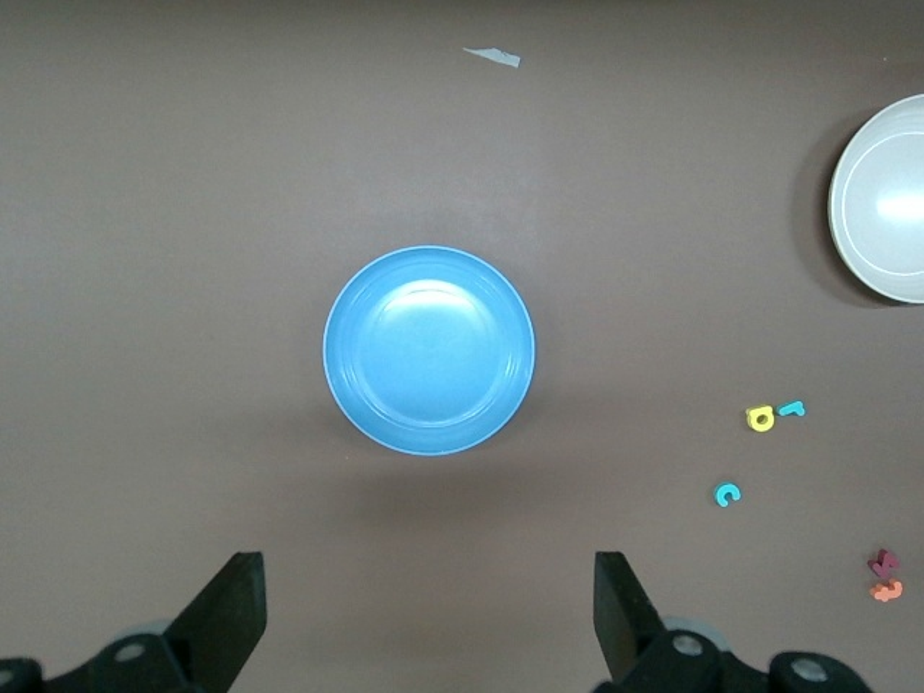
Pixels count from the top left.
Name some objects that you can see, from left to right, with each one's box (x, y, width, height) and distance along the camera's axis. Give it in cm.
1. blue plate: [323, 245, 213, 210], 54.3 cm
2. yellow foam piece: [745, 404, 30, 29], 56.7 cm
3. white plate: [829, 95, 95, 208], 54.5 cm
4. orange foam piece: [871, 579, 33, 23], 58.7 cm

